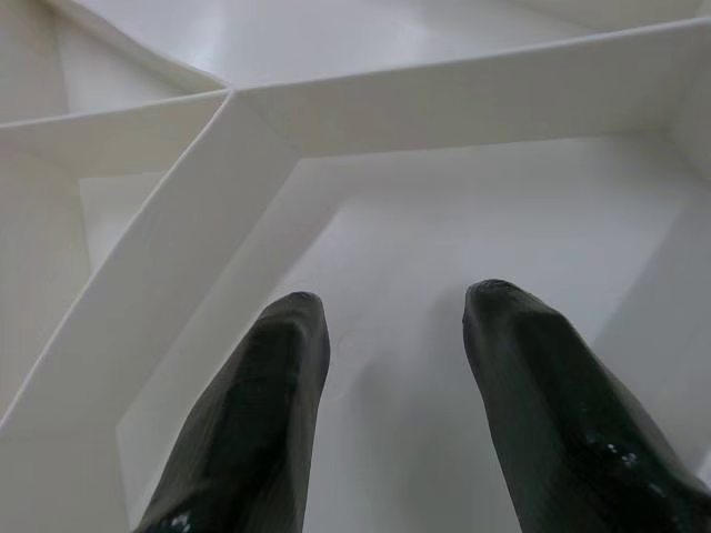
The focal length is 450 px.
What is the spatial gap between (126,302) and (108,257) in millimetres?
16

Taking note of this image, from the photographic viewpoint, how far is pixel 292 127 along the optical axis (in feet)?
0.486

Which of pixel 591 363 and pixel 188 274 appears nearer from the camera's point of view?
pixel 591 363

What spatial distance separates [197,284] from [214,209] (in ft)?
0.086

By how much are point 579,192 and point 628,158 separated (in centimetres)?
1.5

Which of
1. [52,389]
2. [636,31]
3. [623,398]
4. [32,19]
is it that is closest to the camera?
[623,398]

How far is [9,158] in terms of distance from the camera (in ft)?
0.629

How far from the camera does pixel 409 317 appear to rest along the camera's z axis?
12.0 cm

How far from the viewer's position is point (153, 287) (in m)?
0.147

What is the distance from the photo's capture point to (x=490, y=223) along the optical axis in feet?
0.435

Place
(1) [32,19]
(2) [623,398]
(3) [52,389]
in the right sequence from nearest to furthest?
(2) [623,398] < (3) [52,389] < (1) [32,19]

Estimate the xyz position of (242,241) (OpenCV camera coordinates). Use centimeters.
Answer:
(-4.0, -0.8, 15.5)

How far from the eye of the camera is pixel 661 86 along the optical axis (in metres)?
0.104

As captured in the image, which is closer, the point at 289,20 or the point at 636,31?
the point at 636,31

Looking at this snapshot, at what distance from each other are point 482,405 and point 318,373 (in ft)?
0.136

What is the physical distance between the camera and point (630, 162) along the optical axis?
0.117 meters

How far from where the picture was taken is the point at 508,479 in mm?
78

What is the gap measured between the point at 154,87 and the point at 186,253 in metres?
0.085

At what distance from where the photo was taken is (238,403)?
6.1 centimetres

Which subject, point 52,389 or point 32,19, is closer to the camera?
point 52,389

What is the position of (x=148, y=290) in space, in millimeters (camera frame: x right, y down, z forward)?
(-69, 8, 147)

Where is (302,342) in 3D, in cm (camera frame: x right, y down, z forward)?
(-0.9, 1.2, 7.3)

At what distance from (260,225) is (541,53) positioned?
0.325 ft
